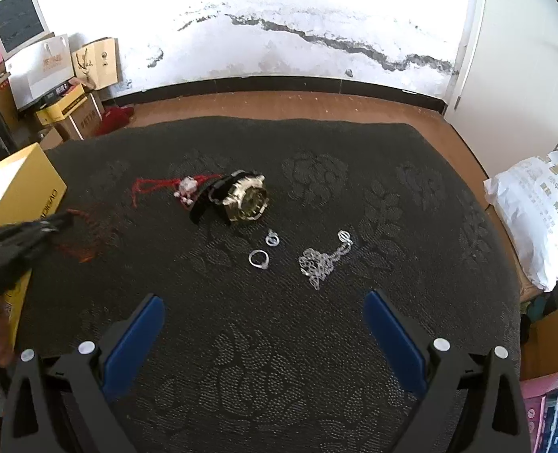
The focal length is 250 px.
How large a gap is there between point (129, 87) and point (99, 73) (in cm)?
28.7

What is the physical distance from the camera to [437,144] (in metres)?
1.15

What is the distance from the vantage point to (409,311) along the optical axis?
0.691 ft

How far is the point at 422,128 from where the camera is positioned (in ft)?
4.04

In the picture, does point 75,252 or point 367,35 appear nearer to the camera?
point 75,252

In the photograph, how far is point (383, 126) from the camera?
0.40 m

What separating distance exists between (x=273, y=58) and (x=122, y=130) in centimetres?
118.0

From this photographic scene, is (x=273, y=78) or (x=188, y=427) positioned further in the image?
(x=273, y=78)

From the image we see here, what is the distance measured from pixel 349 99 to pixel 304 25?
1.797 feet

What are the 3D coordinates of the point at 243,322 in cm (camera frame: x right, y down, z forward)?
(-3.2, 8.7, 20.7)

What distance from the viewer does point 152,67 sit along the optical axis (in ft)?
3.88

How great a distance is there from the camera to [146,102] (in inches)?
54.32

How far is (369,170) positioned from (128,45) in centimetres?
166.4

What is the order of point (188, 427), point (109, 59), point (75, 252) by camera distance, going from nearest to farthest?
point (188, 427) → point (75, 252) → point (109, 59)

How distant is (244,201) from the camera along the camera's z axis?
242 mm

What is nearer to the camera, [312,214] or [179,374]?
[179,374]

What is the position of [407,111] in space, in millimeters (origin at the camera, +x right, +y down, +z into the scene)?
(858, -757, 1333)

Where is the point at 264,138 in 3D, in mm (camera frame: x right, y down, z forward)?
(-21, -134, 358)

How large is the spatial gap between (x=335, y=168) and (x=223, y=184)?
15.2 centimetres

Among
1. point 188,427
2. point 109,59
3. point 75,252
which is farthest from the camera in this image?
point 109,59

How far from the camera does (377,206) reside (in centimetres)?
28.6

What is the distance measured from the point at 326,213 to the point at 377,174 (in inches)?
4.34

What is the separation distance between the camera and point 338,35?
1.07 meters
